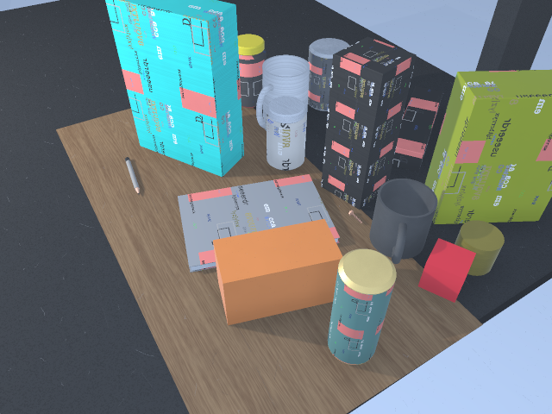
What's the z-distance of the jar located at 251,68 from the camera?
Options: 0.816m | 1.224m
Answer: 0.816m
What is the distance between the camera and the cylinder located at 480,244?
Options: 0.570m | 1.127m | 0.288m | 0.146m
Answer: 0.570m
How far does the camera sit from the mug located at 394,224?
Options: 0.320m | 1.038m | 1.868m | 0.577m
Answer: 0.577m
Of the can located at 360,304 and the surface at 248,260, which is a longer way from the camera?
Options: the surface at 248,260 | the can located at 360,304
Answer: the surface at 248,260
